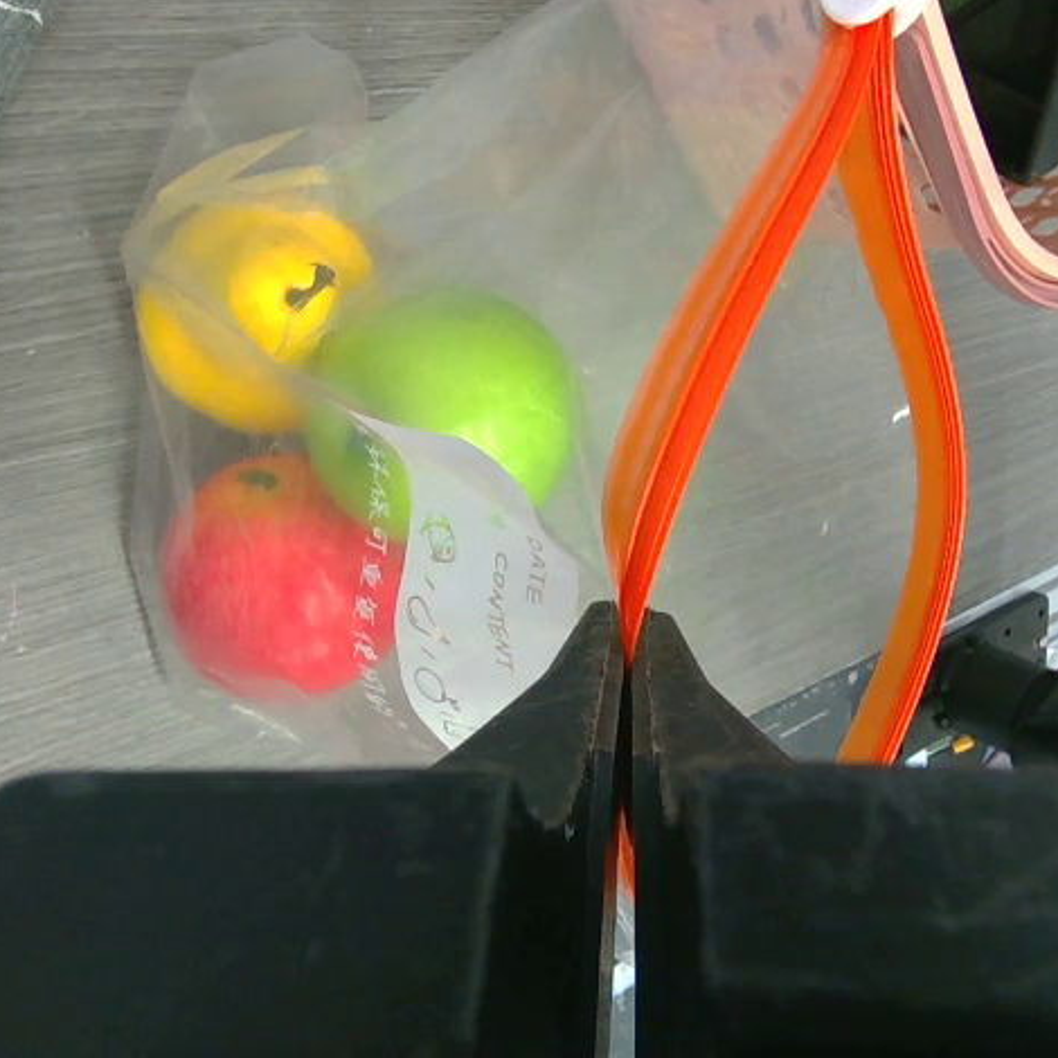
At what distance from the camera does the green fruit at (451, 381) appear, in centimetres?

27.8 cm

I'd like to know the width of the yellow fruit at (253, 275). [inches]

2.4 in

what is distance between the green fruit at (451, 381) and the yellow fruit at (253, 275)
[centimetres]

7.1 cm

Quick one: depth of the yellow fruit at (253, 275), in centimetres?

27.7 cm

